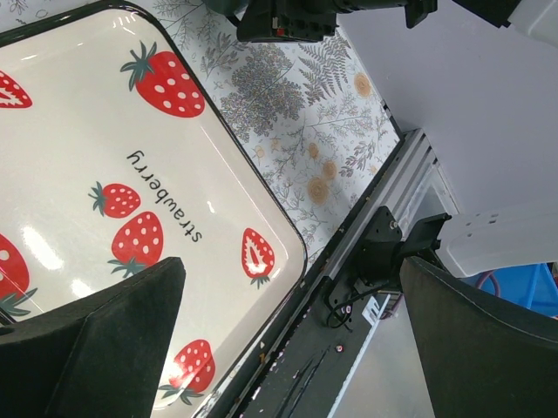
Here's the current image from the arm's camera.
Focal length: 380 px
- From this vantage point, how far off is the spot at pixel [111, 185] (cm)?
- Around 35 centimeters.
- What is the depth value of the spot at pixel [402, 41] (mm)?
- Around 626 millimeters.
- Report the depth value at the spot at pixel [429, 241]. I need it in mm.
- Around 446 millimeters.
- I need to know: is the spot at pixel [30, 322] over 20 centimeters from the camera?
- No.
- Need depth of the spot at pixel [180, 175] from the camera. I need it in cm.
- Around 39 centimeters.
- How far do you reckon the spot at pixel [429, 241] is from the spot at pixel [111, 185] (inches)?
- Around 14 inches.
